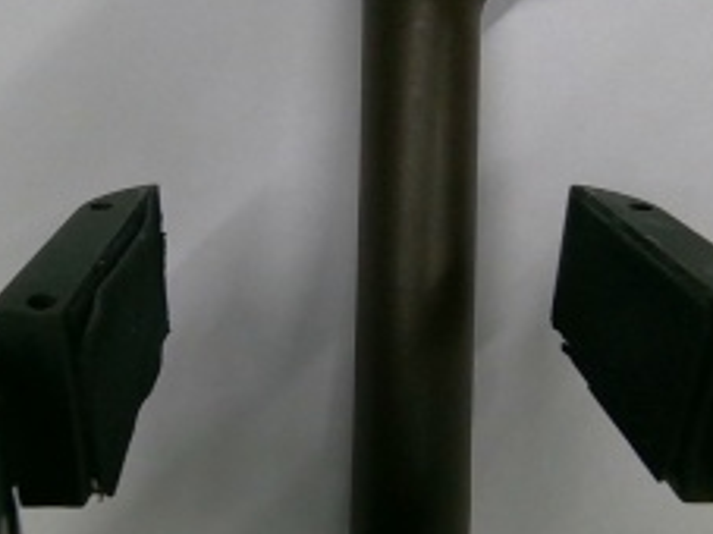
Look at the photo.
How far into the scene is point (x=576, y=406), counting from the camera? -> Relative to the camera, point (x=576, y=406) sits at a depth of 127 mm.
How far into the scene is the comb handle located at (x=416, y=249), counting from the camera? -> Relative to the camera, the comb handle located at (x=416, y=249) sits at a depth of 107 mm.
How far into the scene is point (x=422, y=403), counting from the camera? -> Relative to the camera, point (x=422, y=403) sits at a depth of 105 mm.
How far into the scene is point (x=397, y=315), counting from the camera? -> Relative to the camera, point (x=397, y=315) sits at a depth of 107 mm.
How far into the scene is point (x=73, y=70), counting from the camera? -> Relative to the camera, point (x=73, y=70) sits at a depth of 116 mm.
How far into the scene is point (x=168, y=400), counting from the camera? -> Relative to the camera, point (x=168, y=400) sits at a depth of 123 mm.
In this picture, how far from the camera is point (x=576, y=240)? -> From the lens, point (x=576, y=240) is about 96 mm away.
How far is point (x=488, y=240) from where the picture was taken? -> Seen from the camera, point (x=488, y=240) lies at a depth of 123 mm.
